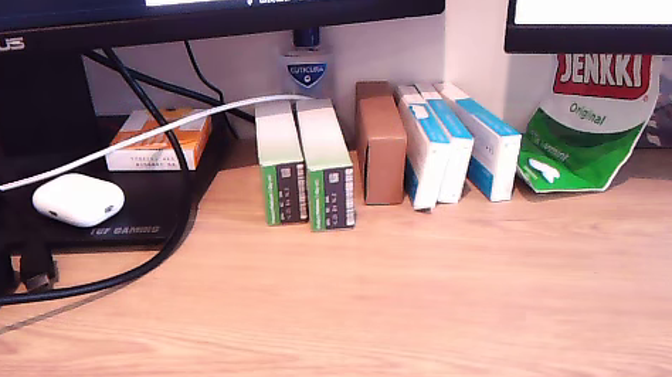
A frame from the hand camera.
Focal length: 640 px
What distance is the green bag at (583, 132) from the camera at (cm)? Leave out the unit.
52.4
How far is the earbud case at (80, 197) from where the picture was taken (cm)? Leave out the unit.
44.4
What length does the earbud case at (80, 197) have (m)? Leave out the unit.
0.061
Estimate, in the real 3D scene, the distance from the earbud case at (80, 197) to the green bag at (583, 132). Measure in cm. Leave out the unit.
39.3
